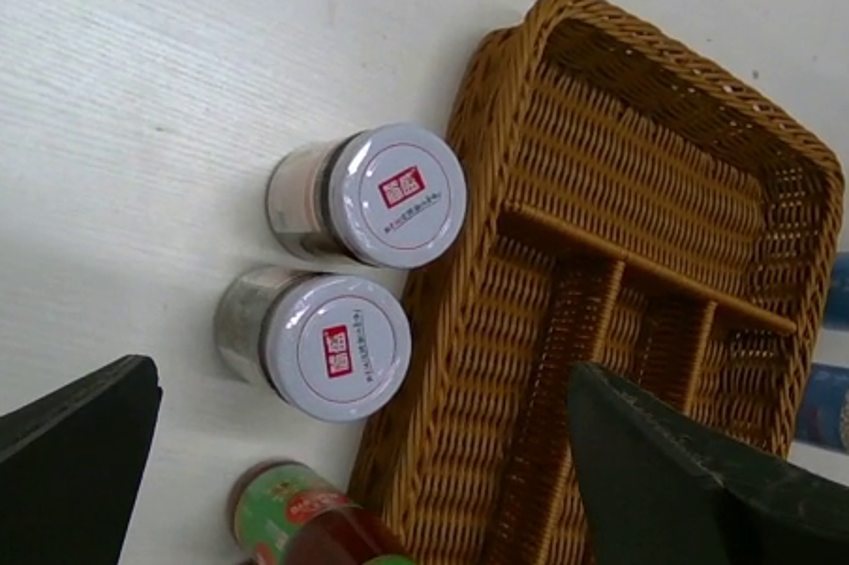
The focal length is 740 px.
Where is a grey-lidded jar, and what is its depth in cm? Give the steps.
Position in the image: (374, 198)
Opposite edges: (367, 132), (367, 263)
Apparent span = 263 - 132 = 131 px
Actual span: about 5.4 cm
Depth = focal length * actual span / apparent span = 740 * 5.4 / 131 = 30.5 cm
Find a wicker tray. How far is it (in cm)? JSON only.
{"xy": [654, 220], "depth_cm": 50.1}
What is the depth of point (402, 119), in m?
0.414
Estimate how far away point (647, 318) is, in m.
0.499
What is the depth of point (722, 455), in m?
0.092
